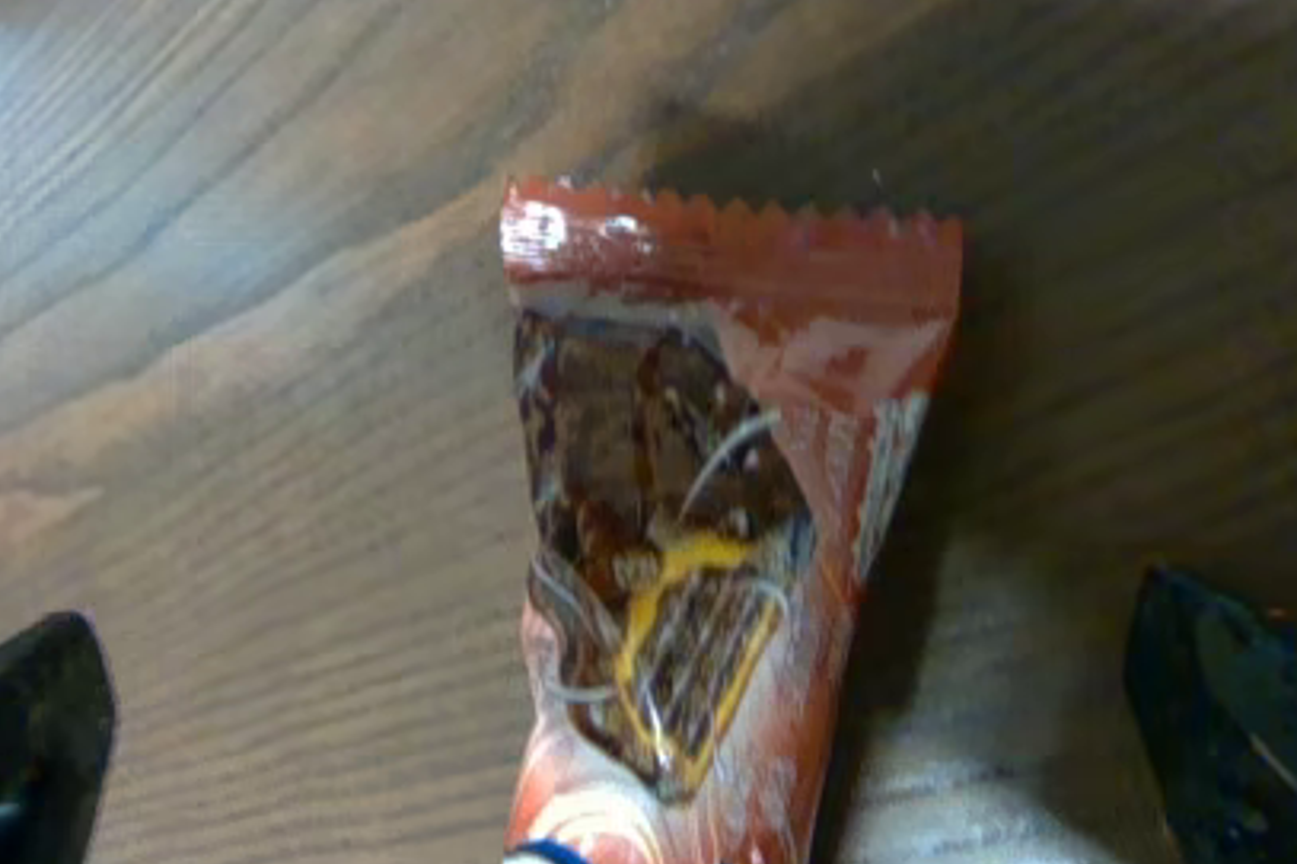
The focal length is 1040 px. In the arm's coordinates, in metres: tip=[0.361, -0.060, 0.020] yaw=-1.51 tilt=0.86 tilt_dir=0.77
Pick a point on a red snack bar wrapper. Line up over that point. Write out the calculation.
Red snack bar wrapper: pixel (737, 329)
Going straight down, the gripper lands at: (686, 664)
Gap right in the picture ≈ 0.008 m
Gap up in the picture ≈ 0.034 m
Picture right, in the arm's axes = (cos(yaw), sin(yaw)) = (cos(-1.51), sin(-1.51)) = (0.061, -0.998)
Picture up, in the arm's axes = (-sin(yaw), cos(yaw)) = (0.998, 0.061)
Move = gap right * picture right + gap up * picture up = 0.008 * (0.061, -0.998) + 0.034 * (0.998, 0.061) = (0.034, -0.006) m
Target = tip + move = (0.361, -0.060) + (0.034, -0.006) = (0.395, -0.066) m
Distance to move = sqrt(0.034^2 + (-0.006)^2) = 0.035 m
Lined up before moving (within 0.02 m)? 0.035 >= 0.02, so no
